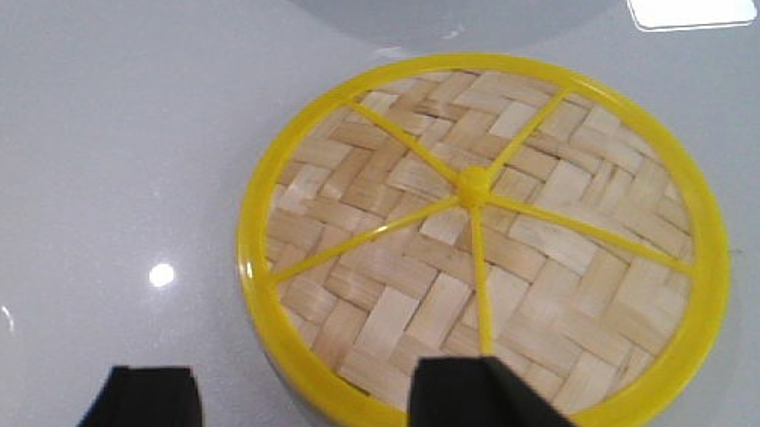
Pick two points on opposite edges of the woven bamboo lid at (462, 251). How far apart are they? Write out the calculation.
True size: about 21.6 cm
Opposite edges: (240, 263), (724, 239)
Size in the image = sqrt((724 - 240)^2 + (263 - 239)^2) = 485 px
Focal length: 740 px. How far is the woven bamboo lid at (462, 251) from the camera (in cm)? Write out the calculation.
Distance = focal length * true size / size in the image = 740 * 21.6 / 485 = 33.0 cm
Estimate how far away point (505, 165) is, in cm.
34.0
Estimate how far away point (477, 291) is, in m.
0.309
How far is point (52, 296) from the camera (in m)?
0.369
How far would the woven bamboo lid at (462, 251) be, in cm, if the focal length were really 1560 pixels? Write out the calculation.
Distance = focal length * true size / size in the image = 1560 * 21.6 / 485 = 69.5 cm
